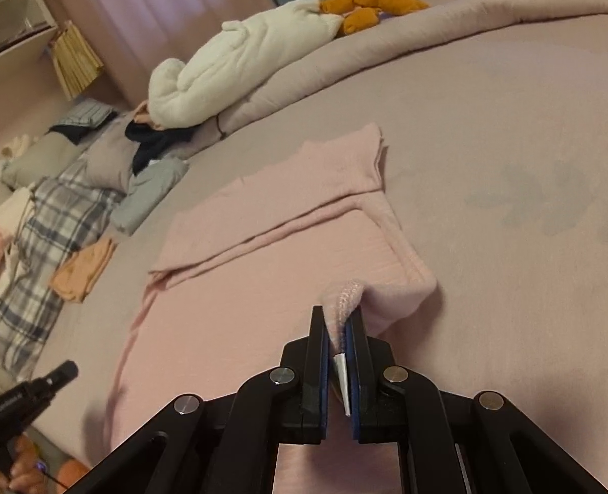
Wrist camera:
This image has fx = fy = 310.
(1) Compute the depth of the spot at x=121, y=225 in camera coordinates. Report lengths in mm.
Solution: 664 mm.
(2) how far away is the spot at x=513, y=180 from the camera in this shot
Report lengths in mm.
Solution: 211 mm.
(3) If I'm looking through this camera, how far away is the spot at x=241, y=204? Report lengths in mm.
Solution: 418 mm.
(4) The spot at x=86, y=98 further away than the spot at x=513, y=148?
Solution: Yes.
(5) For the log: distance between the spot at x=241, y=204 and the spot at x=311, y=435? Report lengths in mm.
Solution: 379 mm.
